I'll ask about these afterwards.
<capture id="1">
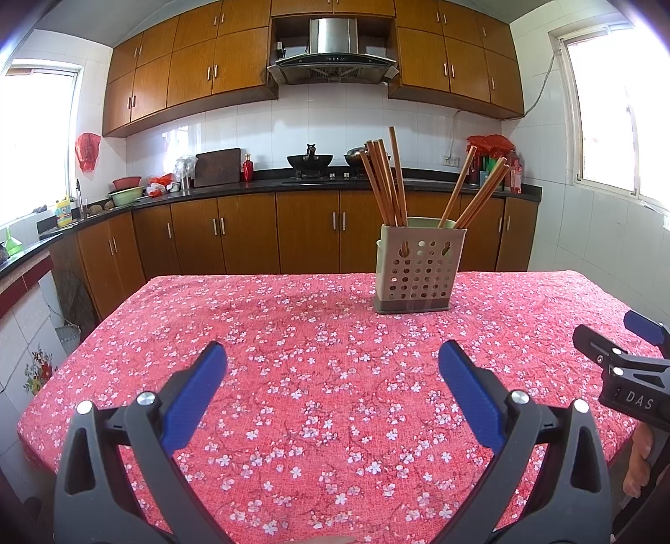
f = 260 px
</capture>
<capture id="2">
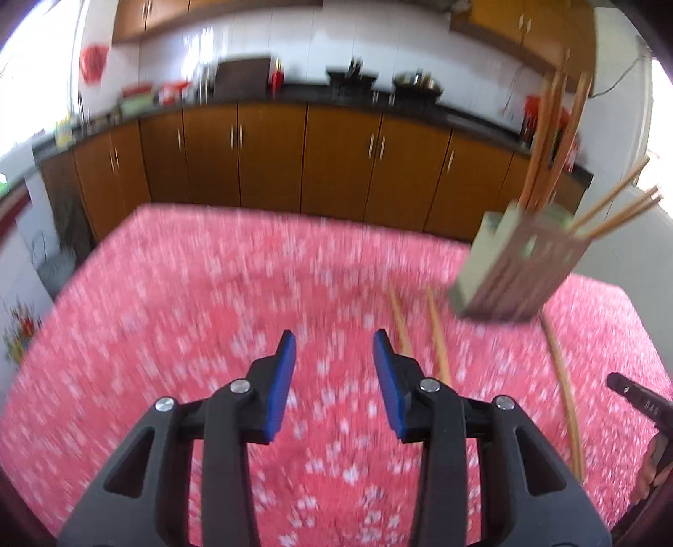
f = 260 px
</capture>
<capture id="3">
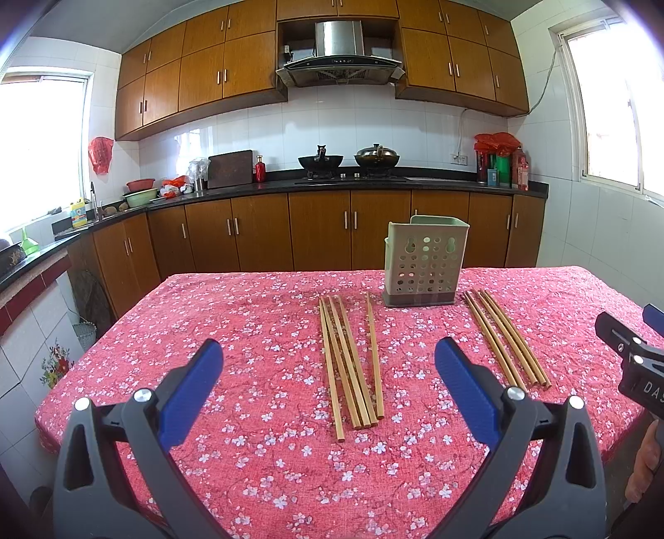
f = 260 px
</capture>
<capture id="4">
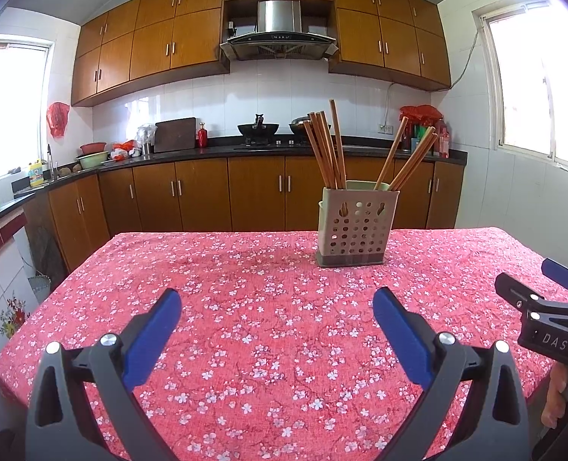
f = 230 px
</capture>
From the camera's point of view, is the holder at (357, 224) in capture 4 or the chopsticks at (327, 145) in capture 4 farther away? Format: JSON {"estimate": "holder"}
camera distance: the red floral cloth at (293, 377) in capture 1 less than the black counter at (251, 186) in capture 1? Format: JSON {"estimate": true}
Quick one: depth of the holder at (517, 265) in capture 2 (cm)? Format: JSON {"estimate_cm": 21.0}
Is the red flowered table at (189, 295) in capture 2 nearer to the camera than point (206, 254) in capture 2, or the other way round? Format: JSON {"estimate": "red flowered table at (189, 295) in capture 2"}
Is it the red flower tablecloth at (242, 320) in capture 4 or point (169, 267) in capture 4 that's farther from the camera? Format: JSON {"estimate": "point (169, 267) in capture 4"}
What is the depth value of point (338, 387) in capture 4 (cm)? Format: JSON {"estimate_cm": 19.3}
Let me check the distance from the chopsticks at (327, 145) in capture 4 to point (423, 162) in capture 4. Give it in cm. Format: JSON {"estimate_cm": 163.2}
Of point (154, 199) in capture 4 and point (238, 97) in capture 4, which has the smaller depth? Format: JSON {"estimate": "point (154, 199) in capture 4"}
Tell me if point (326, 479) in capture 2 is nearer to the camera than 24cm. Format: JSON {"estimate": true}
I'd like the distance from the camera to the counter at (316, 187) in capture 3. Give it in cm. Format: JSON {"estimate_cm": 149.9}
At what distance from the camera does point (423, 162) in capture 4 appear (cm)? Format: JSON {"estimate_cm": 151.8}
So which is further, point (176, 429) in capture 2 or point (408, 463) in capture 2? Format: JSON {"estimate": "point (408, 463) in capture 2"}
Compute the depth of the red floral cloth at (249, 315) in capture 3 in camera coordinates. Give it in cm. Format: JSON {"estimate_cm": 40.7}
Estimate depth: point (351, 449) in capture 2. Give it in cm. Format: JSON {"estimate_cm": 16.0}
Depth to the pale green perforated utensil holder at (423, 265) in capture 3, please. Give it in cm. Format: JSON {"estimate_cm": 39.6}
